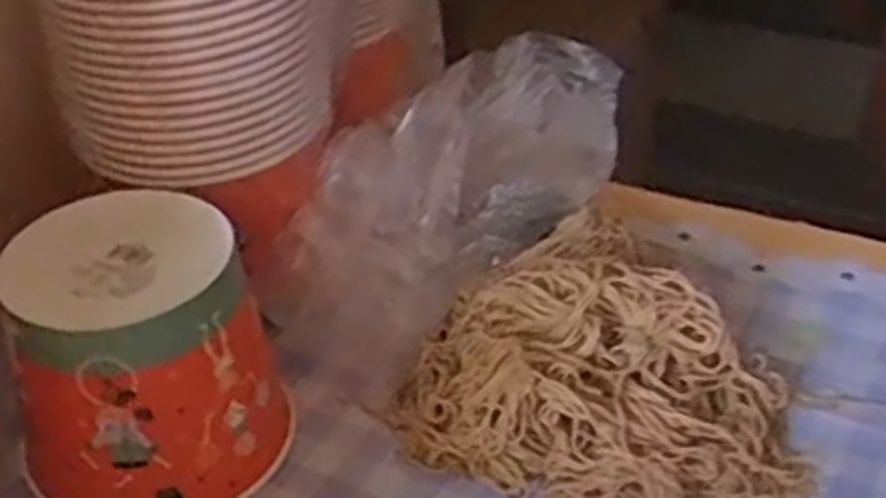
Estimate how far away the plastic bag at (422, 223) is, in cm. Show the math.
Edge pixels: (596, 49), (284, 363)
Real span ≈ 29.7 cm
Span in the image = √((596 - 284)² + (363 - 49)²) = 443 px
Focal length ≈ 1130 px
Distance from the camera = focal length · real span / span in the image = 1130 · 29.7 / 443 = 75.8 cm
